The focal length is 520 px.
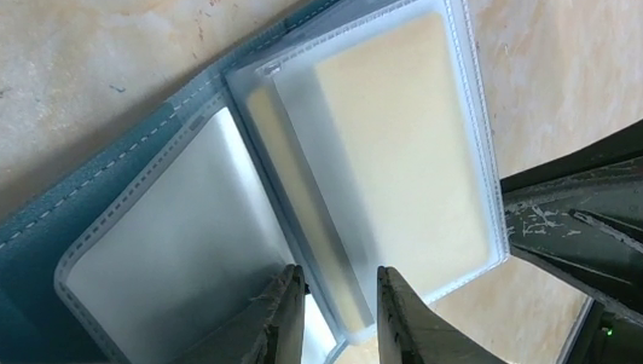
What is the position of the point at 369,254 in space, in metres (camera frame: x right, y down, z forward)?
(0.014, 0.021, 0.151)

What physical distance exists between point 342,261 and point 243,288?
0.030 metres

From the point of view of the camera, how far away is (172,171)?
0.399ft

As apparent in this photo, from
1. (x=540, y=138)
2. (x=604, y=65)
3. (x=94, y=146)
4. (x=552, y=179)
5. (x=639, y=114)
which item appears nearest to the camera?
(x=94, y=146)

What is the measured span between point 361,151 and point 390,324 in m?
0.049

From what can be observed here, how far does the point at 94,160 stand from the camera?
0.108 metres

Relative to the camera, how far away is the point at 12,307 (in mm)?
99

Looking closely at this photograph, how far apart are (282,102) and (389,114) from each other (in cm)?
2.9

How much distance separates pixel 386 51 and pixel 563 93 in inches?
8.99

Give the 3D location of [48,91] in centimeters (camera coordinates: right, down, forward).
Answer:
(-5.2, -1.7, 10.1)

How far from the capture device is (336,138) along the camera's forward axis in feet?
0.446

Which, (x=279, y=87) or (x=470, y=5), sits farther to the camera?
(x=470, y=5)

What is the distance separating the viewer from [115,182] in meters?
0.112

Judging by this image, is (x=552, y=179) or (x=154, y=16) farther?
(x=552, y=179)

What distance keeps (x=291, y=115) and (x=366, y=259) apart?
0.159 ft

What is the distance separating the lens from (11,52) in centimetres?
9.6

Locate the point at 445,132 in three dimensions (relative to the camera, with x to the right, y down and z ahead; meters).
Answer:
(0.035, -0.014, 0.146)

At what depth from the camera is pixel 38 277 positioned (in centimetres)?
10.2

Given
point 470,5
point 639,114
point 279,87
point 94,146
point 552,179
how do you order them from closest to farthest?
point 94,146 < point 279,87 < point 552,179 < point 470,5 < point 639,114

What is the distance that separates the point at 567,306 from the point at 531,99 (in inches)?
7.05

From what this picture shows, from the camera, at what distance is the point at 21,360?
3.97 inches

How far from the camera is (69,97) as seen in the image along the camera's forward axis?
0.104 meters
